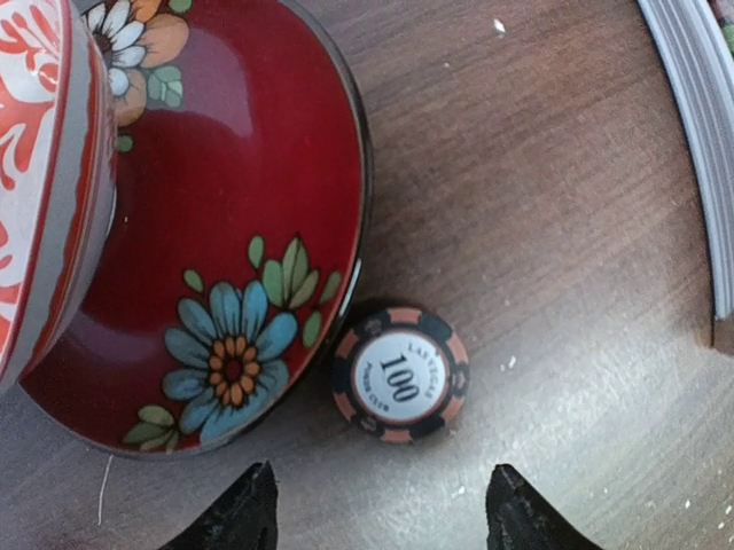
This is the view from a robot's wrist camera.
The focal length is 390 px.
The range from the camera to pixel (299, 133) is 98 mm.
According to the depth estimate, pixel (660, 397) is 114 mm from the camera.
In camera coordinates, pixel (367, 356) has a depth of 107 mm.
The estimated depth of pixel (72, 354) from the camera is 103 mm.
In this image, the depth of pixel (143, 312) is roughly 107 mm.
